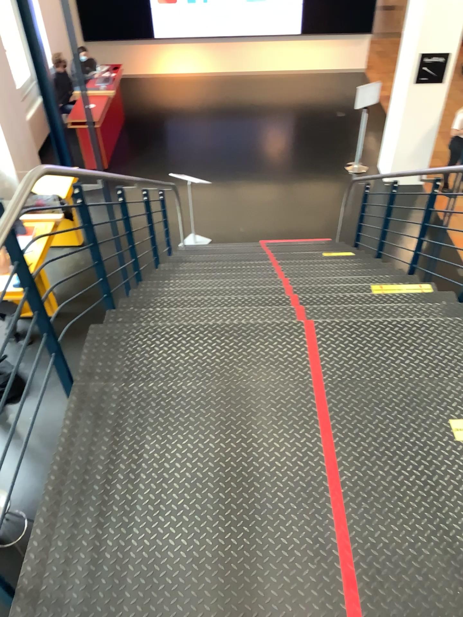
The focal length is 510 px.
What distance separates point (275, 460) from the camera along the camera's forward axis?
6.85ft

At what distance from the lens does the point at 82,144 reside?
322cm

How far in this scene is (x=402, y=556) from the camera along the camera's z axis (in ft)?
5.90

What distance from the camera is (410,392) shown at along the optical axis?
91.0 inches

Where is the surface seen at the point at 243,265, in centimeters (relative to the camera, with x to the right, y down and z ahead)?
(12, -33, 461)

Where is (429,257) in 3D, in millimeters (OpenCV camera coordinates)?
(1561, -346, 4031)

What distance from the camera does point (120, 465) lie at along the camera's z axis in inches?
82.0

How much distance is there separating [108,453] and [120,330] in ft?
2.72

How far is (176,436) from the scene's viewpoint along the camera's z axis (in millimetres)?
2186

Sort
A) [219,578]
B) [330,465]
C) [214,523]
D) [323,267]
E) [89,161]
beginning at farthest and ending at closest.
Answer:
[323,267], [89,161], [330,465], [214,523], [219,578]

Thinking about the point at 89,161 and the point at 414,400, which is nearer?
the point at 414,400

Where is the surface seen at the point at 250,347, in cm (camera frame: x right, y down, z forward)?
(10, 23, 258)

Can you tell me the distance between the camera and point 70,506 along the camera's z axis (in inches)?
77.1

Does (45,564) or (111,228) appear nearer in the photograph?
(45,564)

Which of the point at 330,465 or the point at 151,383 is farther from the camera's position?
the point at 151,383

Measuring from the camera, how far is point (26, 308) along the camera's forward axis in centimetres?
203

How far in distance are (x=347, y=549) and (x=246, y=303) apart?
1.73m

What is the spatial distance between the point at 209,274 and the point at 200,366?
184 cm

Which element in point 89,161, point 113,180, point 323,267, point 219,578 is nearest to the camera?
point 219,578

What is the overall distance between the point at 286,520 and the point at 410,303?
63.0 inches

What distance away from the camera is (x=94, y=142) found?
3346 mm

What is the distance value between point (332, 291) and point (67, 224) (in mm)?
1823

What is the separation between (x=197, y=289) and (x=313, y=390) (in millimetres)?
1795
